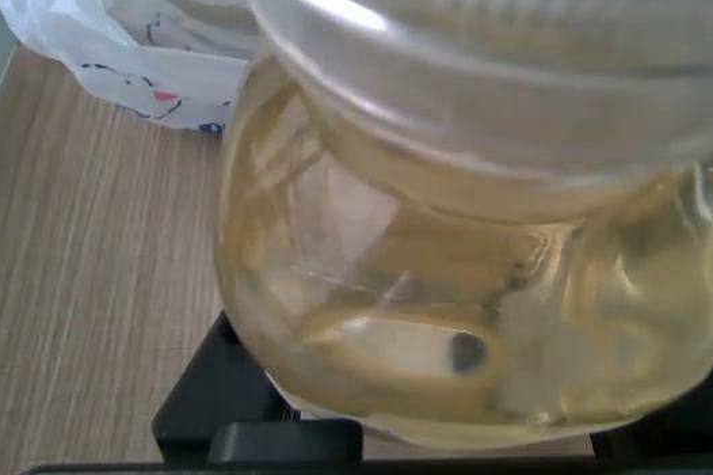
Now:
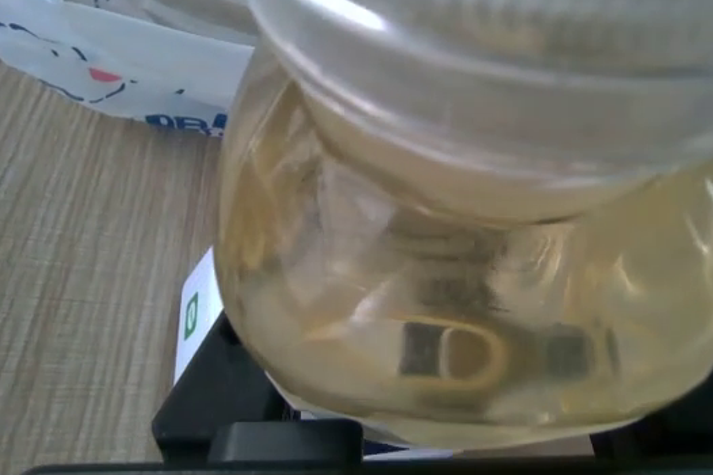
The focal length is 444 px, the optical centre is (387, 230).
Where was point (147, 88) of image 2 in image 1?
[198, 103]
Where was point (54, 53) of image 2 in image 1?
[128, 83]
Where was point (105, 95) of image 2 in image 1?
[166, 111]
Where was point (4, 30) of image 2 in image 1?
[90, 69]
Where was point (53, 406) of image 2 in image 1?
[158, 362]
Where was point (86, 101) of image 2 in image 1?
[152, 117]
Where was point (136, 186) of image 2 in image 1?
[197, 186]
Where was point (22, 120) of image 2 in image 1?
[104, 139]
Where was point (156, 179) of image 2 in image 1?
[212, 178]
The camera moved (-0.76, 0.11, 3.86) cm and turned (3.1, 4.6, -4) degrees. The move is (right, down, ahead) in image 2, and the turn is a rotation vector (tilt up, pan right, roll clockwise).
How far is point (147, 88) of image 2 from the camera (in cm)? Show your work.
Same point in image 1: (198, 103)
Lens distortion: small
Without the rotation = (198, 103) rotated by (-3.1, -4.6, 4) degrees = (166, 110)
Parallax in y = 110 - 88 = 22 px
Pixels from centre = 110 - 230 = -120 px
Depth = (focal length * move down - pixels from centre * move ahead) / parallax = (444 * 0.11 - (-120) * 3.86) / 22 = (48.84 - (-463.2)) / 22 = 512.04 / 22 = 23.3 cm
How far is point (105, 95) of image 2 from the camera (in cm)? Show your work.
Same point in image 1: (166, 111)
Lens distortion: small
Without the rotation = (166, 111) rotated by (-3.1, -4.6, 4) degrees = (132, 115)
Parallax in x = 132 - 105 = 27 px
Pixels from centre = 132 - 387 = -255 px
Depth = (focal length * move right - pixels from centre * move ahead) / parallax = (444 * (-0.76) - (-255) * 3.86) / 27 = (-337.44 - (-984.3)) / 27 = 646.86 / 27 = 24.0 cm
